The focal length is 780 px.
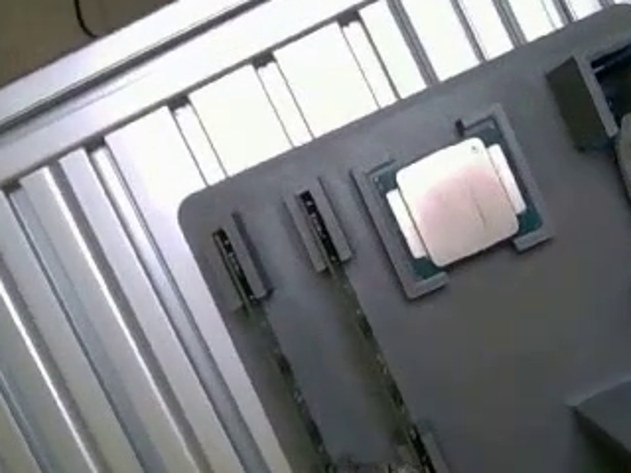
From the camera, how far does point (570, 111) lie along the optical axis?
305 mm

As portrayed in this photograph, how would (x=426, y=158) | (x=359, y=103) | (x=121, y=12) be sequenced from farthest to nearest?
(x=121, y=12), (x=359, y=103), (x=426, y=158)

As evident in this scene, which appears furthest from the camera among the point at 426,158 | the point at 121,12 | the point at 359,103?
the point at 121,12

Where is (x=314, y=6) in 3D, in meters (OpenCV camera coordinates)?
(0.000, -0.096, 0.327)

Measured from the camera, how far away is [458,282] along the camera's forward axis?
317mm

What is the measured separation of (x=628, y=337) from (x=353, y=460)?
0.12 m

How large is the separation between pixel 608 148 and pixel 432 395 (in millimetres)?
124

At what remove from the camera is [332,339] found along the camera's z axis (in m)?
0.32

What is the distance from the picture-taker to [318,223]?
0.978 feet

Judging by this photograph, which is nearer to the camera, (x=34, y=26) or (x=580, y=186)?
(x=580, y=186)

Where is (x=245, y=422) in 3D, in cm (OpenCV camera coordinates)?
(-3.0, 7.9, 32.7)

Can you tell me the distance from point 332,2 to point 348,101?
0.04m

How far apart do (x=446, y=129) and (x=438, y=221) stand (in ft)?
0.13

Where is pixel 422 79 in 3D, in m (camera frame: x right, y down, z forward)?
(0.045, -0.065, 0.326)

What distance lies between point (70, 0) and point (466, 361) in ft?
3.45

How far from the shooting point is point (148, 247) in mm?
329

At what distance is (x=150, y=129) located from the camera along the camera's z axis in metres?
0.33

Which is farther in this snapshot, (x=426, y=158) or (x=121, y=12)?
(x=121, y=12)

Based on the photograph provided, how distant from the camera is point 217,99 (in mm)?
328

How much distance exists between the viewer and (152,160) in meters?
0.33

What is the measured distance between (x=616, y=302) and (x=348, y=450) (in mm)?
126

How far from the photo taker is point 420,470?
1.002 feet

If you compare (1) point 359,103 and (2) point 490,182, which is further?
(1) point 359,103
